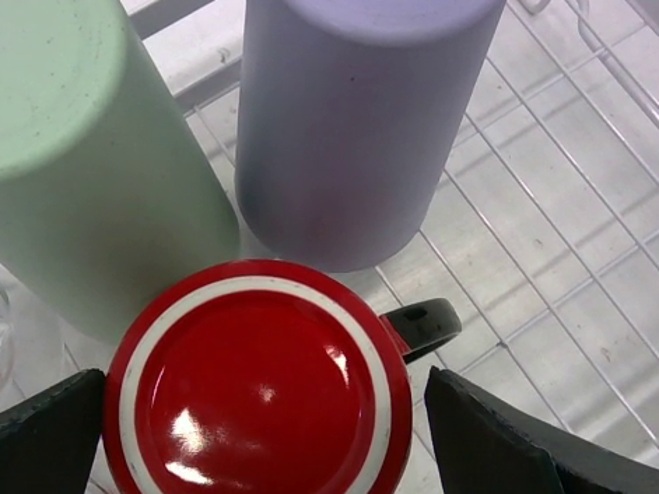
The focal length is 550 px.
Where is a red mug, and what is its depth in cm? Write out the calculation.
Location: (258, 416)
Opposite edges: (104, 418), (412, 418)
Apparent span = 412 - 104 = 308 px
Real span: about 7.8 cm
Distance from the camera = focal length * real span / apparent span = 550 * 7.8 / 308 = 13.9 cm
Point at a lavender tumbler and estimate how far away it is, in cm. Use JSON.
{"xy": [367, 121], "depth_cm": 13.9}
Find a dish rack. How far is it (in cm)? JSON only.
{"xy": [563, 302], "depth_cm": 27.8}
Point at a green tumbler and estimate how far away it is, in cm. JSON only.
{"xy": [18, 136], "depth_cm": 10.7}
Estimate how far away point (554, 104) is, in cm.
30.1
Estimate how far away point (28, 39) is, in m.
0.110
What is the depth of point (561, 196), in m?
0.290
